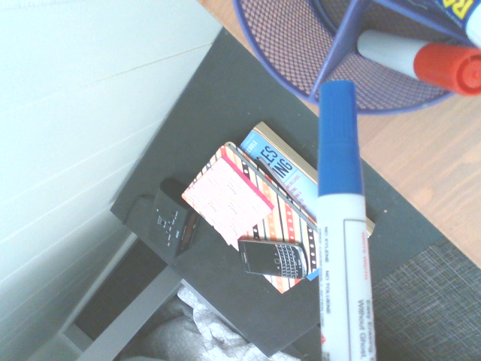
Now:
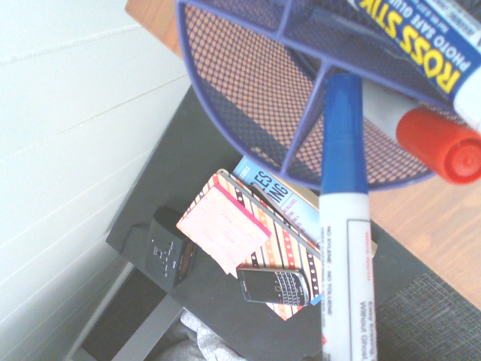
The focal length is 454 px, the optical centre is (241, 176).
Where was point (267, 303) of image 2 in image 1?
[266, 275]
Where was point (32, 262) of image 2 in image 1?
[42, 220]
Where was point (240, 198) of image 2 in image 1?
[246, 170]
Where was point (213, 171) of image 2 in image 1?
[220, 144]
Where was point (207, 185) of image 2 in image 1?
[215, 156]
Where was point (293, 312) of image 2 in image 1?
[290, 285]
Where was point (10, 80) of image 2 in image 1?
[46, 25]
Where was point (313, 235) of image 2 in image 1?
[314, 212]
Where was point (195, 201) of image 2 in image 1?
[201, 172]
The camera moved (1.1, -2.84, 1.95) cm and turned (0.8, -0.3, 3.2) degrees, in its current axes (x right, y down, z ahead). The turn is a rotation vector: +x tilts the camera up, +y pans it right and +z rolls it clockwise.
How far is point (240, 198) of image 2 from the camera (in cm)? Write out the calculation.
Match in image 1: (246, 170)
Lens distortion: small
Corrected for the turn = (246, 170) rotated by (-0.8, 0.3, -3.2) degrees = (248, 176)
Disparity in y = 176 − 198 = -22 px
Pixels from centre = 176 − 176 = 0 px
Depth = (focal length × move down − pixels from centre × move ahead) / disparity = (454 × (-2.84) − 0 × 1.95) / (-22) = (-1289.36 − 0) / (-22) = -1289.36 / (-22) = 58.6 cm
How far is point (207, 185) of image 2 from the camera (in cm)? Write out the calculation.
Match in image 1: (215, 156)
Lens distortion: small
Corrected for the turn = (215, 156) rotated by (-0.8, 0.3, -3.2) degrees = (216, 164)
Disparity in y = 164 − 185 = -21 px
Pixels from centre = 164 − 176 = -12 px
Depth = (focal length × move down − pixels from centre × move ahead) / disparity = (454 × (-2.84) − (-12) × 1.95) / (-21) = (-1289.36 − (-23.4)) / (-21) = -1265.96 / (-21) = 60.3 cm
